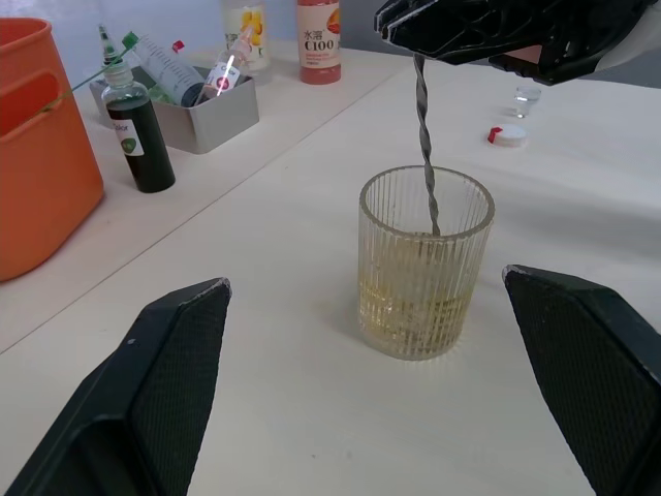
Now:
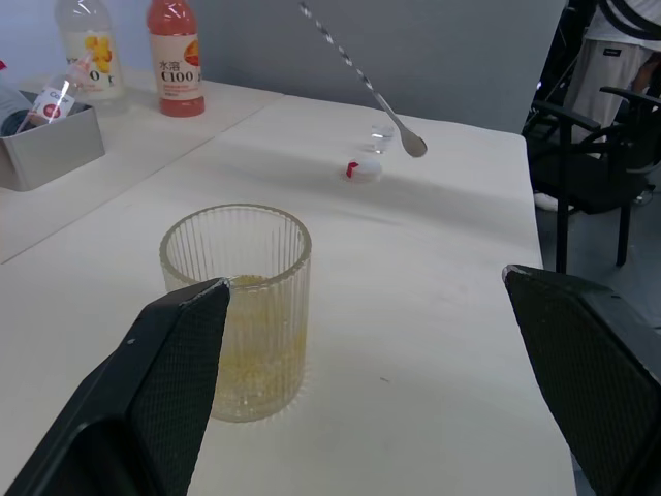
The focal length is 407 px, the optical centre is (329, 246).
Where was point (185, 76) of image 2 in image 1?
[326, 45]
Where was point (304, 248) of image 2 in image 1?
[487, 211]
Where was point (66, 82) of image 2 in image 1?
[232, 56]
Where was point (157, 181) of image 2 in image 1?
[308, 145]
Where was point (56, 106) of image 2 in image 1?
[224, 79]
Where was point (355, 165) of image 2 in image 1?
[499, 130]
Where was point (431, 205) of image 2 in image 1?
[584, 172]
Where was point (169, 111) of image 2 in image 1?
[309, 79]
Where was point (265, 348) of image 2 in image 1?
[447, 296]
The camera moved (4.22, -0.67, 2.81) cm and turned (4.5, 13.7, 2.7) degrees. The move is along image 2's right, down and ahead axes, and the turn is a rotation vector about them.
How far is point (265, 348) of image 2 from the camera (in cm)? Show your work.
Match in image 1: (447, 296)
Lens distortion: small
Corrected for the turn = (447, 296) rotated by (-4.5, -13.7, -2.7) degrees = (350, 323)
Shift in x = 350 - 265 = 85 px
Pixels from centre = 350 - 329 = 21 px
Depth = (focal length · move right - pixels from centre · move ahead) / shift = (407 · 4.22 - 21 · 2.81) / 85 = (1717.54 - 59.01) / 85 = 1658.53 / 85 = 19.5 cm
